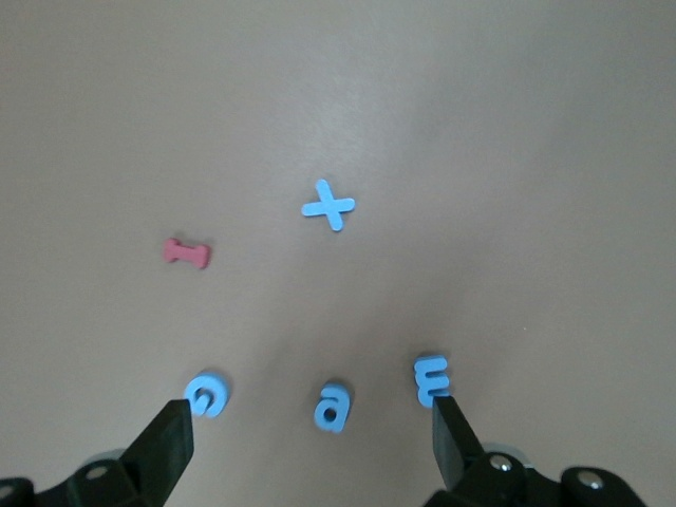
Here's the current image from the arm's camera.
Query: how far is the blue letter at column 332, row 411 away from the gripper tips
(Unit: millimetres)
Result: 168 millimetres
